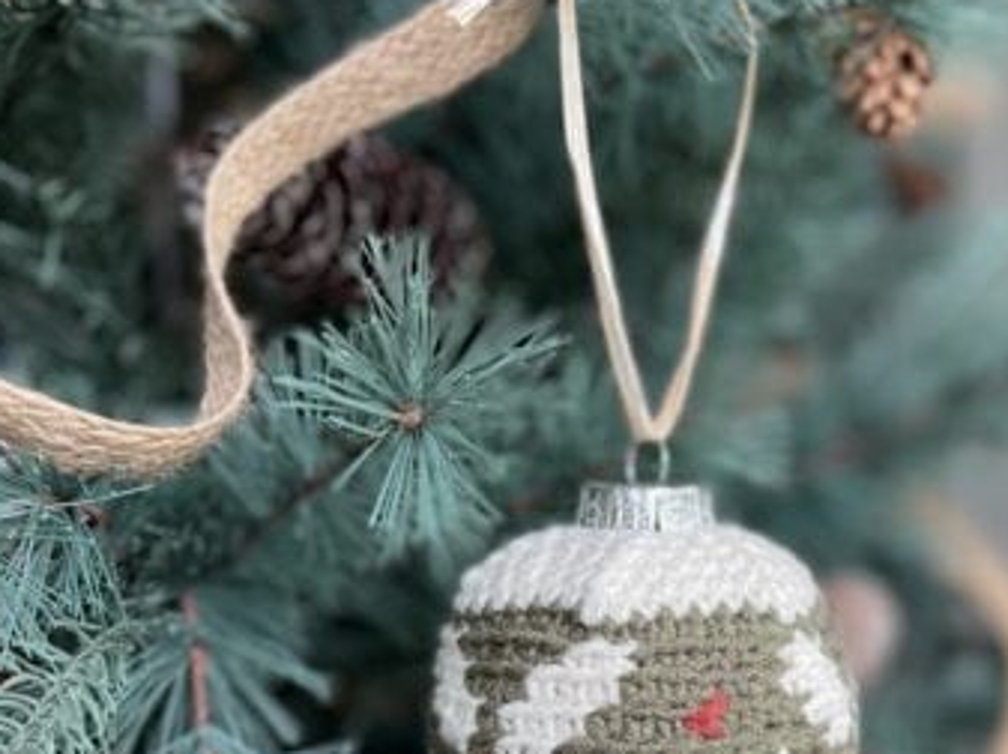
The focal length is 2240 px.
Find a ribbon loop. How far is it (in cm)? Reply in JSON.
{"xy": [605, 252], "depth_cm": 41.8}
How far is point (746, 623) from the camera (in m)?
0.409
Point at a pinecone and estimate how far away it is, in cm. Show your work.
Location: (342, 219)
Edges: (183, 210), (483, 225)
Apparent size = sqrt((483 - 183)^2 + (225 - 210)^2) = 300 px
Physical size: about 6.3 cm
Distance from the camera = focal length * physical size / apparent size = 2240 * 6.3 / 300 = 47.0 cm
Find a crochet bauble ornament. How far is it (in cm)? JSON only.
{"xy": [644, 725], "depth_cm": 40.2}
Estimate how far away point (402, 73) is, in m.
0.420
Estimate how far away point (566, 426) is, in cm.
47.4
